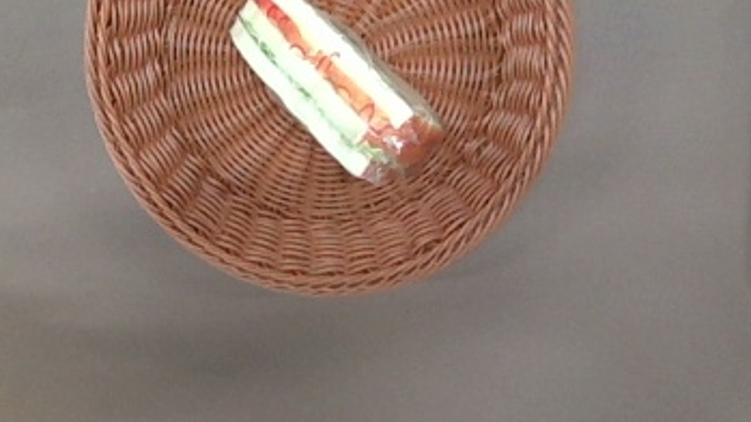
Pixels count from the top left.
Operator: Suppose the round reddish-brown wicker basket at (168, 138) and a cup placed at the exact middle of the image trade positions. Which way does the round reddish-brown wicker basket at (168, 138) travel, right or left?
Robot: right
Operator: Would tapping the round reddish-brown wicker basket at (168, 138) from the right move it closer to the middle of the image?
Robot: no
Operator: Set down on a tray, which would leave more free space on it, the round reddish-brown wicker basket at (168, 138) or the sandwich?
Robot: the sandwich
